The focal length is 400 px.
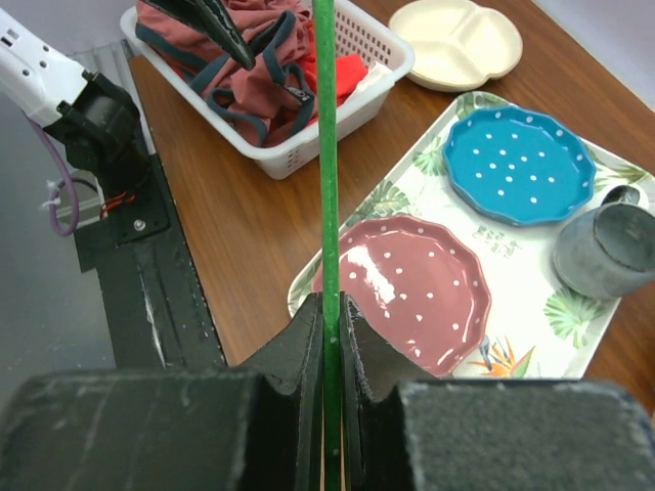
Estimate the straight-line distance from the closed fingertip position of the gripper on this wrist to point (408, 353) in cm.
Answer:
30.4

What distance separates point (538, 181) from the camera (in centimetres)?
52.5

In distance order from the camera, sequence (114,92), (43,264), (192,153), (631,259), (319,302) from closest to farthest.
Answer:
(319,302), (631,259), (114,92), (43,264), (192,153)

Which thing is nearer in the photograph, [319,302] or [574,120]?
[319,302]

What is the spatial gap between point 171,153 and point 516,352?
20.36 inches

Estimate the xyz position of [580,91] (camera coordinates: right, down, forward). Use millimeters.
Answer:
(382, -250, 620)

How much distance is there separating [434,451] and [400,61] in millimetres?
557

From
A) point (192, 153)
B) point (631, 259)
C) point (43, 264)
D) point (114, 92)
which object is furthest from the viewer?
point (192, 153)

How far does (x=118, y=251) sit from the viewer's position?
49.6cm

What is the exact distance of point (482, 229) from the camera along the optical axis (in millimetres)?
504

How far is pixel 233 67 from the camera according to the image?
0.466 m

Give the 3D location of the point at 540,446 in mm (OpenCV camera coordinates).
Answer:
(15, 15, 30)

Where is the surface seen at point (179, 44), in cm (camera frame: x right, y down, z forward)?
(-18.8, -25.0, 48.0)

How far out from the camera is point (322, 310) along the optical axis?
12.1 cm

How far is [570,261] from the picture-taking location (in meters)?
0.433

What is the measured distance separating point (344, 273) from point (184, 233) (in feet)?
0.700

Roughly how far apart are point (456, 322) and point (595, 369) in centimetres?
15.8

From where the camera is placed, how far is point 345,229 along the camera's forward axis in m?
0.495

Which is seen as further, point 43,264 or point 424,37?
point 424,37

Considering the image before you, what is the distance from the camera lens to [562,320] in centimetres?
45.3

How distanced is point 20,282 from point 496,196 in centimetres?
59.6

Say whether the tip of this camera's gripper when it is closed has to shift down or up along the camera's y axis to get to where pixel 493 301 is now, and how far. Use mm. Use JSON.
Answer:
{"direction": "down", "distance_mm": 39}

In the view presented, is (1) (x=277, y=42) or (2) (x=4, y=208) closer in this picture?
(1) (x=277, y=42)

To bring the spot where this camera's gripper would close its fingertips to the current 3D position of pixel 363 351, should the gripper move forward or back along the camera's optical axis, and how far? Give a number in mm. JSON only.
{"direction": "back", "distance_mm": 60}

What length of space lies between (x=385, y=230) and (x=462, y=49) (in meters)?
0.343

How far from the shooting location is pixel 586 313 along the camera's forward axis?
0.457 metres

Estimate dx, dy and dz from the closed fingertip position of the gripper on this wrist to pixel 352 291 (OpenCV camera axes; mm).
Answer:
(21, 27, 312)
